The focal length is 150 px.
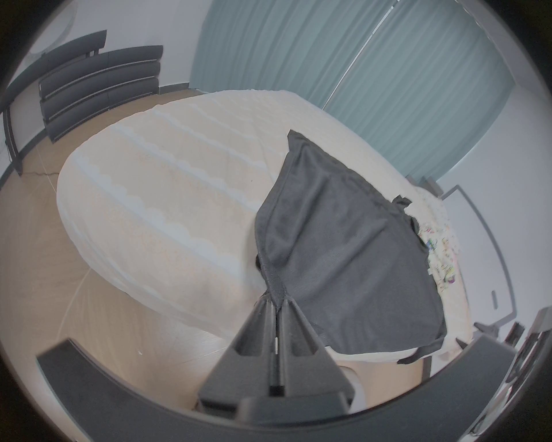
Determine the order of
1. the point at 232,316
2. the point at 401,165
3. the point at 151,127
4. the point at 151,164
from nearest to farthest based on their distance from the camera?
1. the point at 232,316
2. the point at 151,164
3. the point at 151,127
4. the point at 401,165

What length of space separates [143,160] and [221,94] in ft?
1.23

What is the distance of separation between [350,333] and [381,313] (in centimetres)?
7.0

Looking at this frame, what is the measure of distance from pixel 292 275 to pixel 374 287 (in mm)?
134

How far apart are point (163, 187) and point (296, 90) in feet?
5.70

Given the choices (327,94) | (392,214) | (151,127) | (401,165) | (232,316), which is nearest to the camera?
(232,316)

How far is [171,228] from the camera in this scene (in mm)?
123

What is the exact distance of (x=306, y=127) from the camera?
46.9 cm

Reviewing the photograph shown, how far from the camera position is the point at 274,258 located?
0.14 m

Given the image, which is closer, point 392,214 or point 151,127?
point 151,127

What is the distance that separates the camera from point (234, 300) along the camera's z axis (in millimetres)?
123

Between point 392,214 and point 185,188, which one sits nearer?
point 185,188

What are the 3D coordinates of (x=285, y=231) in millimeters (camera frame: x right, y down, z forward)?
(11, 11, 166)

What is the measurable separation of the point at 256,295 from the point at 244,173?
158mm

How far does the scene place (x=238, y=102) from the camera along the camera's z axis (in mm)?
361

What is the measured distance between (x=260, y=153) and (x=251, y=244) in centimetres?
17.1

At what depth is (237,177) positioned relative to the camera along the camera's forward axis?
0.637ft

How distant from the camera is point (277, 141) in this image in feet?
1.00

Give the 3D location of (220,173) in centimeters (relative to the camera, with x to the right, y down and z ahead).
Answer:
(-7.1, -6.2, 18.4)

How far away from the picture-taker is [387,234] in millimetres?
290

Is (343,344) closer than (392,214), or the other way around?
(343,344)

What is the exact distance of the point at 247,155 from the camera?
0.756 feet

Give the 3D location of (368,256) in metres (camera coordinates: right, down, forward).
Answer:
(0.151, 0.057, 0.218)
